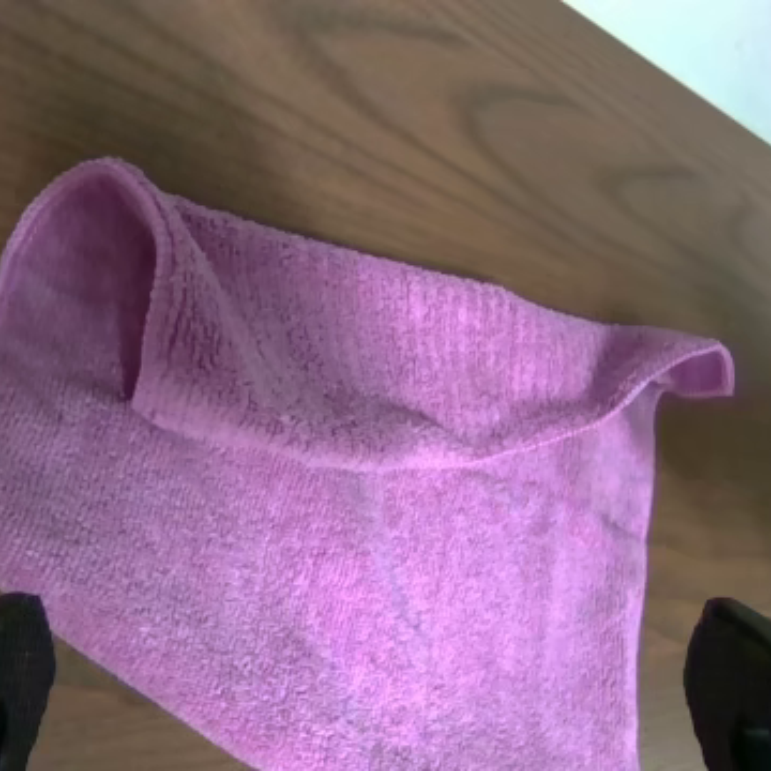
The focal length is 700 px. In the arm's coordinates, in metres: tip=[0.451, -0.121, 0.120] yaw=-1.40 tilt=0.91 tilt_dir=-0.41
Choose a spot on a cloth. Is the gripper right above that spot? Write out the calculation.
Cloth: pixel (288, 450)
Where the gripper would land: (106, 602)
Gap right in the picture ≈ 0.047 m
Gap up in the picture ≈ 0.046 m
Picture right, in the arm's axes = (cos(yaw), sin(yaw)) = (cos(-1.40), sin(-1.40)) = (0.170, -0.985)
Picture up, in the arm's axes = (-sin(yaw), cos(yaw)) = (0.985, 0.170)
Move = gap right × picture right + gap up × picture up = 0.047 × (0.170, -0.985) + 0.046 × (0.985, 0.170) = (0.053, -0.038) m
New position = tip + move = (0.451, -0.121) + (0.053, -0.038) = (0.504, -0.159) m
Length of the move = √(0.053² + (-0.038)²) = 0.065 m
Lined up (within 0.02 m)? 0.065 ≥ 0.02, so no
